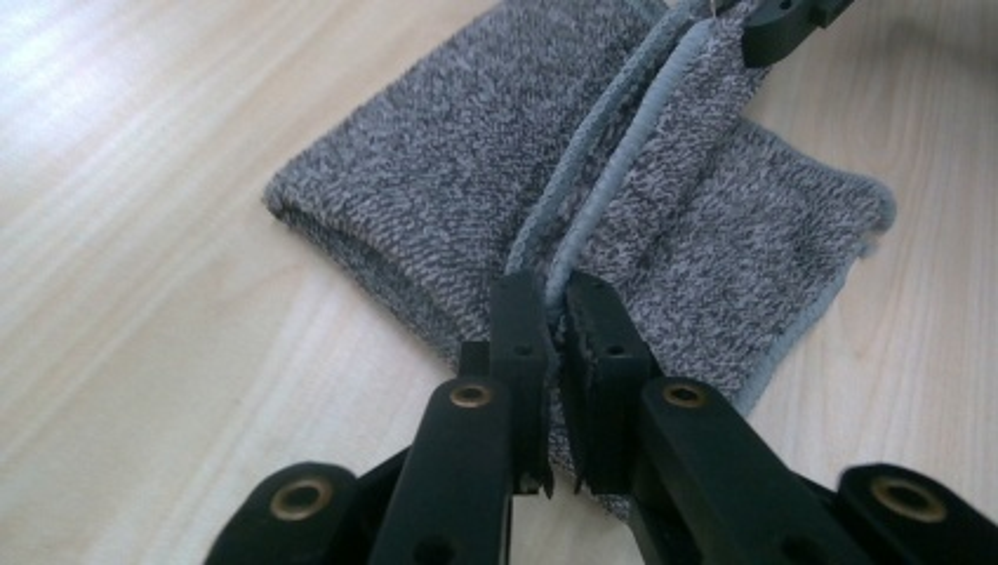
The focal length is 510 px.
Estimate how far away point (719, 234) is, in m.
0.163
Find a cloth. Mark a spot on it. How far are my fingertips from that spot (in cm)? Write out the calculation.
Where the fingertips would meet: at (542, 316), depth: about 11.4 cm
Cloth: at (726, 238), depth: about 16.3 cm
Forward = object depth - fingertip depth = 16.3 - 11.4 = 4.9 cm
Right of the fingertips: about 6.3 cm
Down from the fingertips: about -2.2 cm
Straight-line distance = sqrt(forward^2 + right^2 + down^2) = sqrt(4.9^2 + 6.3^2 + (-2.2)^2) = 8.3 cm
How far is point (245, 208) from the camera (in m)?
0.161
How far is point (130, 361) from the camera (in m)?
0.137
